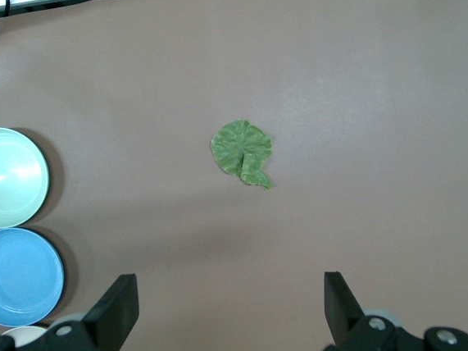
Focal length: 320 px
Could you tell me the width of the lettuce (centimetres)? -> 11.3
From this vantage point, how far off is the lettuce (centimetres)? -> 61.6
